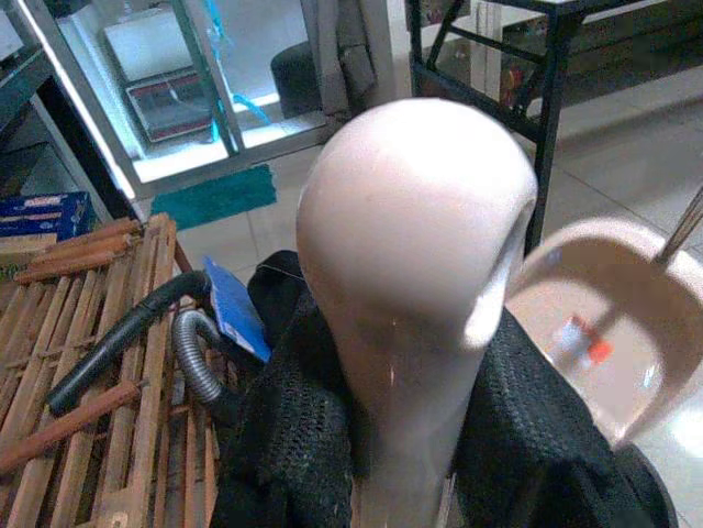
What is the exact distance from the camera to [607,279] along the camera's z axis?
0.571m

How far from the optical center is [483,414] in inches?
2.46

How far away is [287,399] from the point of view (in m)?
0.060

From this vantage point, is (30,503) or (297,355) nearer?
(297,355)

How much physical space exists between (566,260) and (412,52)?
2.342 feet

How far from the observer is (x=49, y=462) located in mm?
479

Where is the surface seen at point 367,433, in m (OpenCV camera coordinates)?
(0.002, 0.024, 0.065)

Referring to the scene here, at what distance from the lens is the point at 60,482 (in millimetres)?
470

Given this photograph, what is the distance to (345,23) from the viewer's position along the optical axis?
1.390m

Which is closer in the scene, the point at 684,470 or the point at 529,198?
the point at 529,198

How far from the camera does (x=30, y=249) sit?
2.618 feet

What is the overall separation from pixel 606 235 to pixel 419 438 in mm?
569

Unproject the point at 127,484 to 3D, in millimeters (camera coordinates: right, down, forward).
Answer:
(-214, 208, 422)

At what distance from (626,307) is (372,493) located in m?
0.598

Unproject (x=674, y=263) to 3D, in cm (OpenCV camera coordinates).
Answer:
(36.6, -0.2, 50.5)

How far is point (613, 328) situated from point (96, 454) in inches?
25.48

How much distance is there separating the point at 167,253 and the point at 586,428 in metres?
0.774

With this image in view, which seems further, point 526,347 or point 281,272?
point 281,272

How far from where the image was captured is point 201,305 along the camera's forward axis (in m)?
0.765

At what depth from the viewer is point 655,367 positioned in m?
0.538

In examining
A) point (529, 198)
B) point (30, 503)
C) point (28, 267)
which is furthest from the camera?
point (28, 267)

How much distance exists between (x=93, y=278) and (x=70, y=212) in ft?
0.943

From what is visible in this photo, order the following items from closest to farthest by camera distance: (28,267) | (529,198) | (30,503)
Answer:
(529,198)
(30,503)
(28,267)
